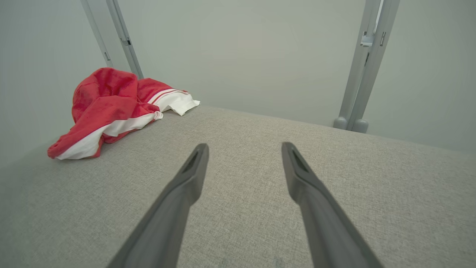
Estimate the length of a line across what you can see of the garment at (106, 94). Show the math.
True size ≈ 13.5 cm
Edge pixels: (95, 70), (126, 134)
Apparent size = sqrt((126 - 95)^2 + (134 - 70)^2) = 71 px
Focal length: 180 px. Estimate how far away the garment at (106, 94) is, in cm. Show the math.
Distance = focal length * true size / apparent size = 180 * 13.5 / 71 = 34.2 cm
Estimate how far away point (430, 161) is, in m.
0.243
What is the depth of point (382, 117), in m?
0.523
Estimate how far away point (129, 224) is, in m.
0.195
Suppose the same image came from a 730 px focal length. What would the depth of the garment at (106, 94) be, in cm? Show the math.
Distance = focal length * true size / apparent size = 730 * 13.5 / 71 = 138.8 cm
